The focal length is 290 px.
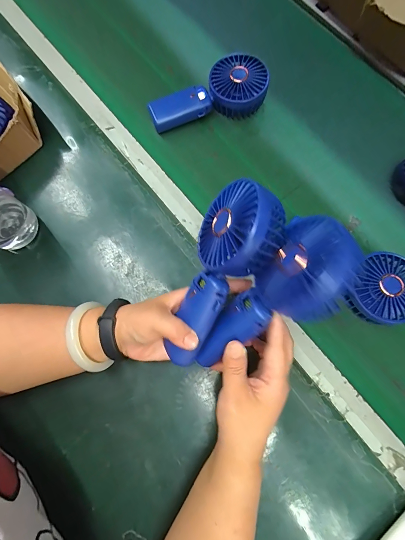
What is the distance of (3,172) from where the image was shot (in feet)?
1.276

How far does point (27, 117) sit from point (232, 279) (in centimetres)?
34.8

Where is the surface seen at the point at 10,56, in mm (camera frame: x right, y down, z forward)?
(-302, -336, 449)

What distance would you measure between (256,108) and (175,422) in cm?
46.4

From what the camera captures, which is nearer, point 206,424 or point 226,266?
point 226,266

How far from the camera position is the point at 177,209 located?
15.75 inches

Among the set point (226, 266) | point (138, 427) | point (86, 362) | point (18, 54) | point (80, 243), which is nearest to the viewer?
point (226, 266)

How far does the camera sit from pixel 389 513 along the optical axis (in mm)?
306

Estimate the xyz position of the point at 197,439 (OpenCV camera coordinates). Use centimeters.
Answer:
(-0.5, 19.7, 33.1)

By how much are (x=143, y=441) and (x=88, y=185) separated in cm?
33.8

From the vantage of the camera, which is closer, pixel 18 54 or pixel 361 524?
pixel 361 524

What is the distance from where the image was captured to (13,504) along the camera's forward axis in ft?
0.733

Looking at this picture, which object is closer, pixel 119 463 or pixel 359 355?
pixel 119 463

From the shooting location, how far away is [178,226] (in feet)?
1.275

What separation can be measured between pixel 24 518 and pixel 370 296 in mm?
395

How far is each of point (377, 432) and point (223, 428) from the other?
0.203 meters

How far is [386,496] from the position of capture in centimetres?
31.1

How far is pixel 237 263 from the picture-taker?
242 millimetres

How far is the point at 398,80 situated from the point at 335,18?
16.6 centimetres

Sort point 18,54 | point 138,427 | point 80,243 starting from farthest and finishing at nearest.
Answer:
point 18,54
point 80,243
point 138,427

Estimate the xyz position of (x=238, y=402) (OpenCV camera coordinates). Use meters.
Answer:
(0.033, 0.120, 0.258)

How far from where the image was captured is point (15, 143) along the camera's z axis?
37.9cm

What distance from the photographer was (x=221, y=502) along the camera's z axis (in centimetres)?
25.2
